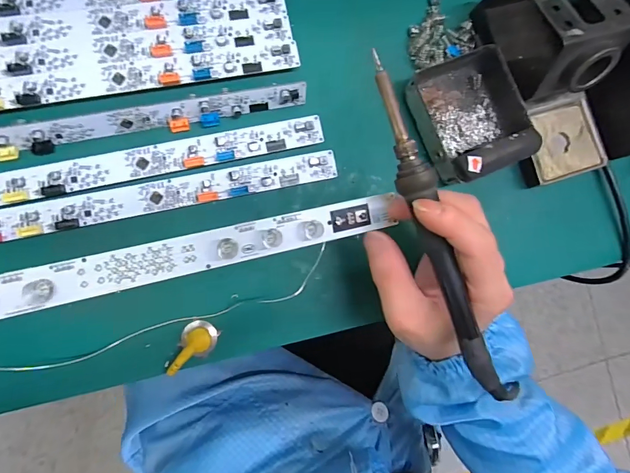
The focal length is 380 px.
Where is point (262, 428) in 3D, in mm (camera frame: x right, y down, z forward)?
(-56, 196, 411)

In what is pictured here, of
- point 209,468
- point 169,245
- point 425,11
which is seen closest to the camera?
point 169,245

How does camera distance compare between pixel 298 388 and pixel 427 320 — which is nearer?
pixel 427 320

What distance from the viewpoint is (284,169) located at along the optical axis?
279 millimetres

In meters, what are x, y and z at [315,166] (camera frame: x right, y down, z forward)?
(0.000, -0.054, 0.282)

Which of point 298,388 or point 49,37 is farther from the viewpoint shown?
point 298,388

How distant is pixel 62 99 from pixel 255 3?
157 mm

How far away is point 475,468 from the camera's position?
0.334m

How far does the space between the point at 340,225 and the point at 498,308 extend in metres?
0.099

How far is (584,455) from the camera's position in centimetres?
32.6

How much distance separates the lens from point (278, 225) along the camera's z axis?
0.728 feet

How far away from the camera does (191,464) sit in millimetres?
405

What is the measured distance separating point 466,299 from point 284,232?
0.361ft

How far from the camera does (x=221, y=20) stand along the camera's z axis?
0.881 feet

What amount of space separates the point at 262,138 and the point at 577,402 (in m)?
1.350

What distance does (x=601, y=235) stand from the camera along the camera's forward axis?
35.5 centimetres

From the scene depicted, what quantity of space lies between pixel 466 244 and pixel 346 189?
11.7 cm

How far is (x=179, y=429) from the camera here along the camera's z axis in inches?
16.65

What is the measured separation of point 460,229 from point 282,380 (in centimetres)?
31.4

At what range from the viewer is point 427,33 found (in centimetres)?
30.2

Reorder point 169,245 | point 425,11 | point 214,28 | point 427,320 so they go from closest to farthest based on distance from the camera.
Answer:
point 169,245, point 427,320, point 214,28, point 425,11

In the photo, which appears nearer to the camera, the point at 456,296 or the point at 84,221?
the point at 456,296

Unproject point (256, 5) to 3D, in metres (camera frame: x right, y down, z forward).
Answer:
(-0.045, -0.177, 0.273)
